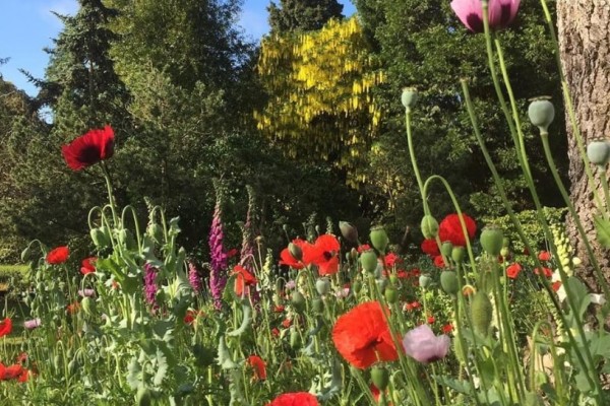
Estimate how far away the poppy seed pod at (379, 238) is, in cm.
105.5
